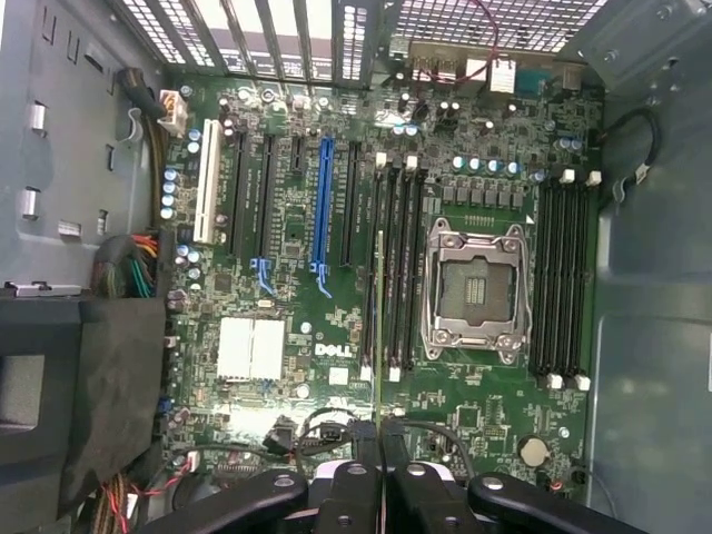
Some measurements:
Looking at this photo, what's the depth of pixel (500, 128)? Round it.
~33 cm
I want to know how far pixel (364, 144) is from the camera. Round it.
~32 cm
Please determine whether pixel (423, 247) is closer to the camera than pixel (120, 336).
no
